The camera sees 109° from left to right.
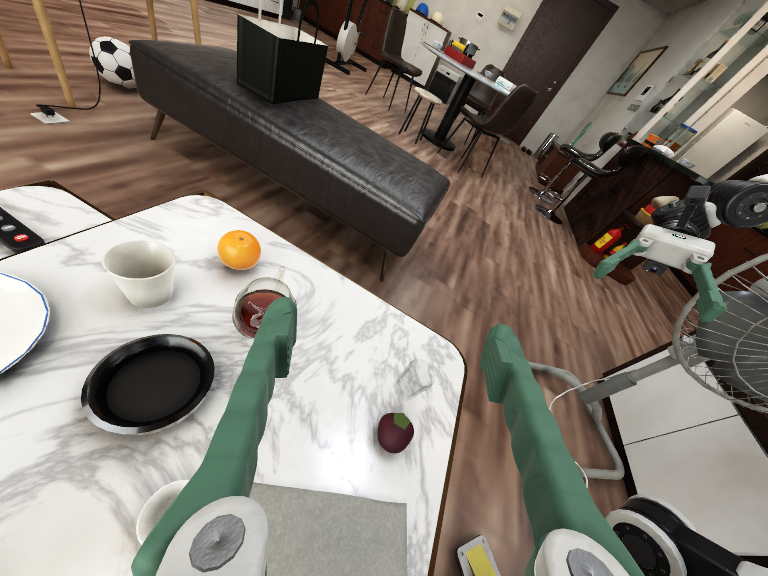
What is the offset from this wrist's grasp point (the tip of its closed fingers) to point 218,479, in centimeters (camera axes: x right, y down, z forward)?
(-4.5, 1.8, -10.7)

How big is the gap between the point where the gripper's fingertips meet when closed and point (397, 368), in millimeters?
390

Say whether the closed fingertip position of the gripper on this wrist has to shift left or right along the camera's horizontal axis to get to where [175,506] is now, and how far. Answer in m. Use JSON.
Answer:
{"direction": "left", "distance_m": 0.051}

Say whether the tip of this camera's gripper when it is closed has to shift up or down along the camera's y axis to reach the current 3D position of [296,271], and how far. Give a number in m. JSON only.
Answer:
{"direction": "up", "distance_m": 0.065}

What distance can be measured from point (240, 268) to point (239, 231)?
70 mm

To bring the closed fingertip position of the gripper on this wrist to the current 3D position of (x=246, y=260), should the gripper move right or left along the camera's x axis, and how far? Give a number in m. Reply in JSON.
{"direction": "left", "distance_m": 0.261}

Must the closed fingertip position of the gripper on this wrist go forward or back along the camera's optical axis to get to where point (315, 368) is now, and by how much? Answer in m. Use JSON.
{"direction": "forward", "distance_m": 0.302}

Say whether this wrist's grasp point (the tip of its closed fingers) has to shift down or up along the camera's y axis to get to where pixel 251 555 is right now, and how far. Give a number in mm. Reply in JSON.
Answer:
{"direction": "down", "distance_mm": 22}

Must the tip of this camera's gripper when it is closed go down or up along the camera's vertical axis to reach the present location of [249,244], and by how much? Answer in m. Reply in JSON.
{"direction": "up", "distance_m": 0.110}

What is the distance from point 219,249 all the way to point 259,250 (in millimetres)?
67

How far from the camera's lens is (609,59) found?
15.470 feet

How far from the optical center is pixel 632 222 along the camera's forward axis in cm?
257.7

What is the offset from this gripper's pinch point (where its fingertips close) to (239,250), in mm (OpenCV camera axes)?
(-267, -97, 327)

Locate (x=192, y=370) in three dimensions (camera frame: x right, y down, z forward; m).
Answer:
(-0.272, 0.117, 0.392)

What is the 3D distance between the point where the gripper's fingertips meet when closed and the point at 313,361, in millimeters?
349

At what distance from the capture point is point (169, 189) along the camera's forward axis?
1.198m

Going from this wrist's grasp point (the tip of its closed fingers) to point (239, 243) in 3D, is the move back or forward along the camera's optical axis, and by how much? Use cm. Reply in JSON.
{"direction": "forward", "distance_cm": 32.8}

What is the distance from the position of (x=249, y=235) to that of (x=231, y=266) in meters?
0.067

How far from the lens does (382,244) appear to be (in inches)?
47.62

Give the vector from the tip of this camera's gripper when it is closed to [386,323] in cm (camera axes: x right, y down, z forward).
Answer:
(0.1, 4.9, 43.2)
